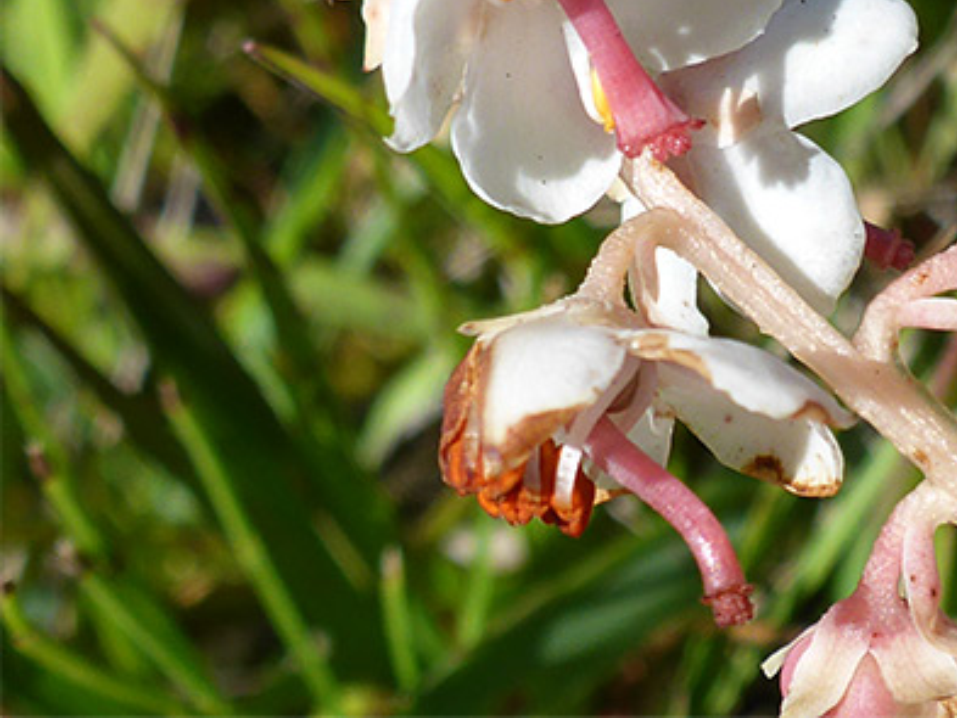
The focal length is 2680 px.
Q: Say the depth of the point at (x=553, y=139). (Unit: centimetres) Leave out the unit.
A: 7.9
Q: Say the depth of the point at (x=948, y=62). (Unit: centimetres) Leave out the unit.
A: 13.4
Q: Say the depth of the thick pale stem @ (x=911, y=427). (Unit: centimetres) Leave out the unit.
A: 7.1
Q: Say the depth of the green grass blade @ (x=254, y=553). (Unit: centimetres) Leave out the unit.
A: 10.5
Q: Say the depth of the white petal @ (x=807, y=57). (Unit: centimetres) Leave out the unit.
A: 7.8
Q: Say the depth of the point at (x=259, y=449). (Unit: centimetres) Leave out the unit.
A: 11.2
